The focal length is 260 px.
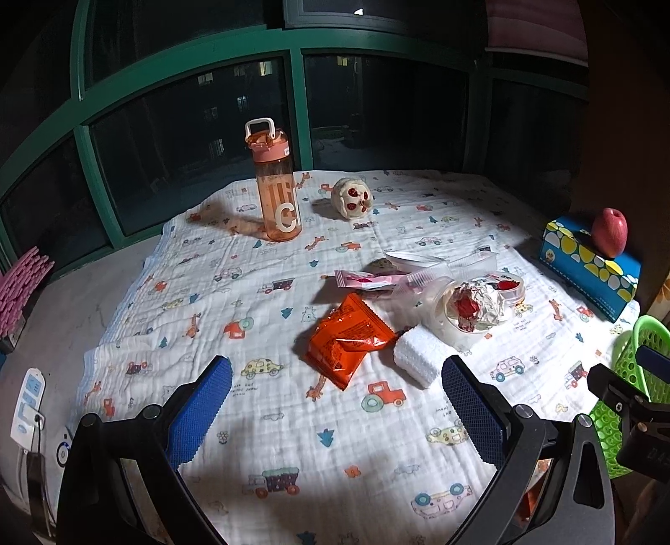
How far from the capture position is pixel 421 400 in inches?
9.28

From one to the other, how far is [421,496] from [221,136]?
0.78 metres

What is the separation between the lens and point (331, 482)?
0.18 m

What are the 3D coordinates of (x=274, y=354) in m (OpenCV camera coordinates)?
(-0.072, 0.083, 0.296)

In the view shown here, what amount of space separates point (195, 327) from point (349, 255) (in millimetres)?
276

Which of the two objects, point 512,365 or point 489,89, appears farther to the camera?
point 489,89

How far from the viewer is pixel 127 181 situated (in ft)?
1.66

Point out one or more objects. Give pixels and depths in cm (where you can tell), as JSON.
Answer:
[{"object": "pink wrapper", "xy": [369, 279], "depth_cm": 32.5}, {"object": "small skull-like toy", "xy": [352, 199], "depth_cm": 50.0}, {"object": "green mesh basket", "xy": [628, 377]}, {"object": "white foam block", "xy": [417, 361], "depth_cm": 25.1}, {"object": "orange water bottle", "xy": [274, 189]}, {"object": "orange snack packet", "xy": [350, 336], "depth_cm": 27.7}]

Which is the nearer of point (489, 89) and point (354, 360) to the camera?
point (354, 360)

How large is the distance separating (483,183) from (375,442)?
822 mm

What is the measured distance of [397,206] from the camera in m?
0.58

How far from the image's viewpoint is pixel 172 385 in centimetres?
25.9

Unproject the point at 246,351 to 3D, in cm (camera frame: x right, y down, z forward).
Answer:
(-10.8, 8.3, 30.0)

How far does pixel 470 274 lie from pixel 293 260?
0.960 ft

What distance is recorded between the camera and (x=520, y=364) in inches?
9.65

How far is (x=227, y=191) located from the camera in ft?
2.03

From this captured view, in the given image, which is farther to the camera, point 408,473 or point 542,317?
point 542,317

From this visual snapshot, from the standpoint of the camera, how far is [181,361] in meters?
0.29
